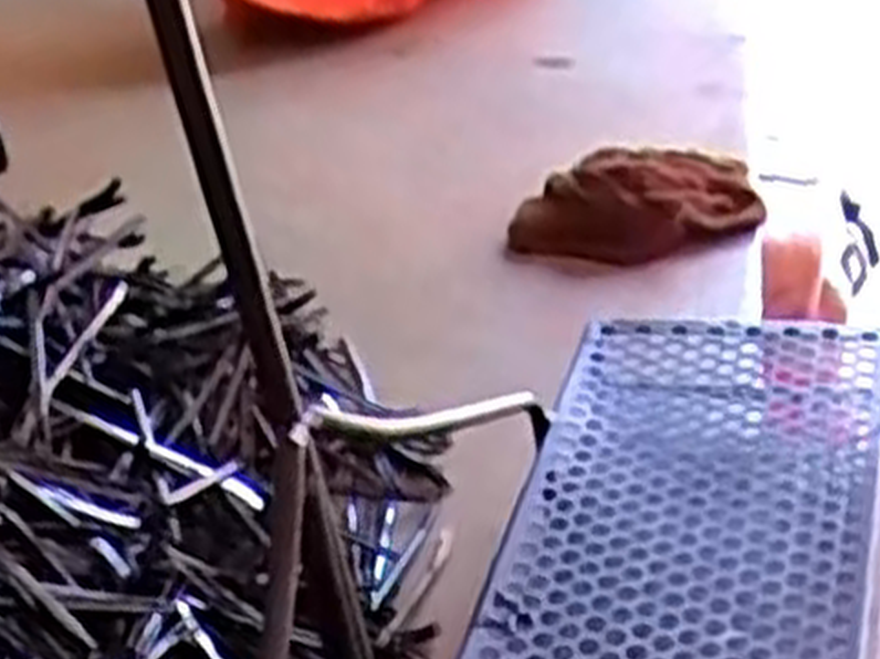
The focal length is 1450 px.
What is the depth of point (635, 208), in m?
0.899
